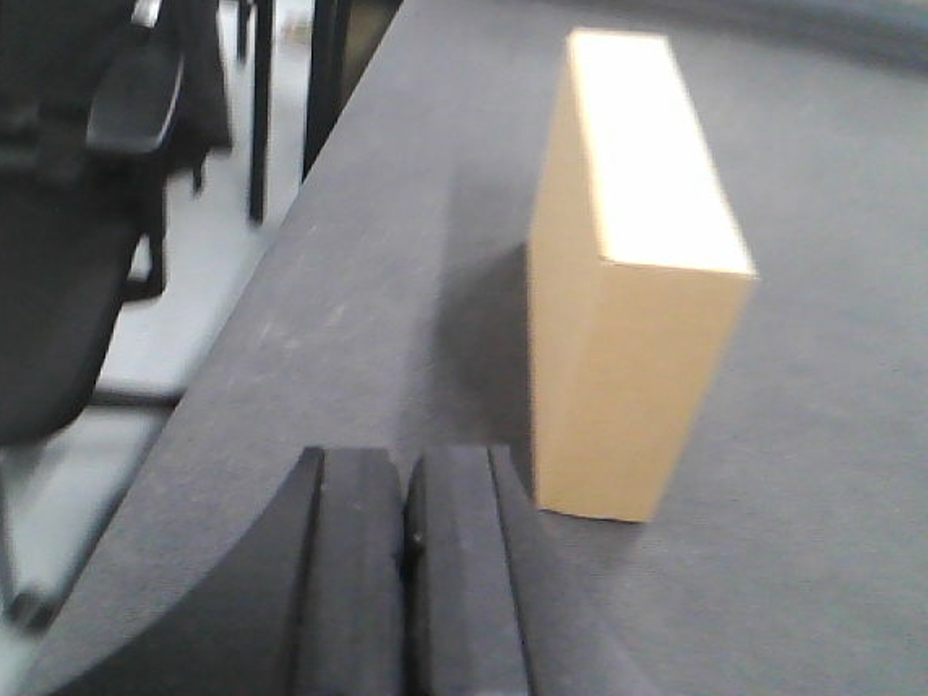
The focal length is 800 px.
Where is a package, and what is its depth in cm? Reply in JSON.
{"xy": [627, 266], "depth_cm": 30.9}
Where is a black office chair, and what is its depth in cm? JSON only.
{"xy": [20, 211], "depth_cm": 107.1}
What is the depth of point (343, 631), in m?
0.08
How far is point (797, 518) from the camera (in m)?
0.41
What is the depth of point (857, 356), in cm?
51.8
